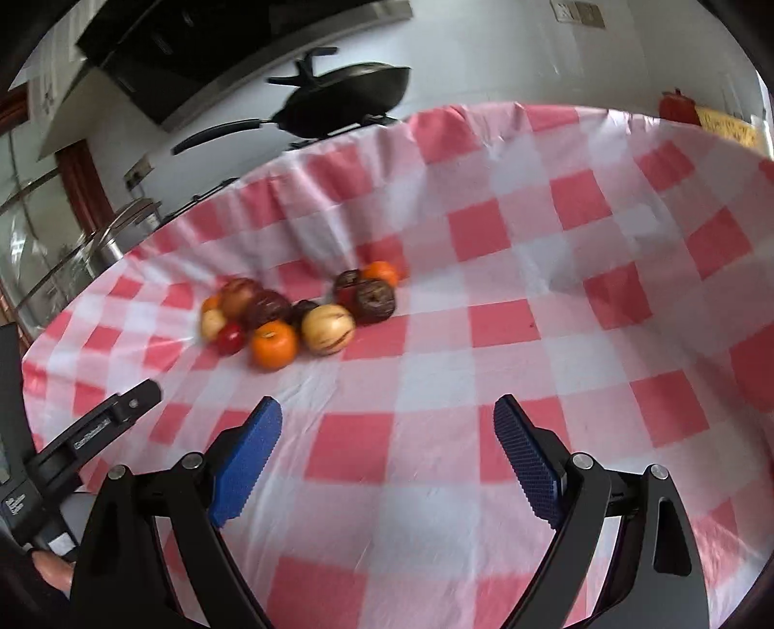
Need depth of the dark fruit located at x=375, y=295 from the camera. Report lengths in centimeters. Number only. 27.1
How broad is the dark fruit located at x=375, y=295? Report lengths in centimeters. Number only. 3.9
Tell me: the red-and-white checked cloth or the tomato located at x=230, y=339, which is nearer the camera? red-and-white checked cloth
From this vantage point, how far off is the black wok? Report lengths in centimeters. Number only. 40.4
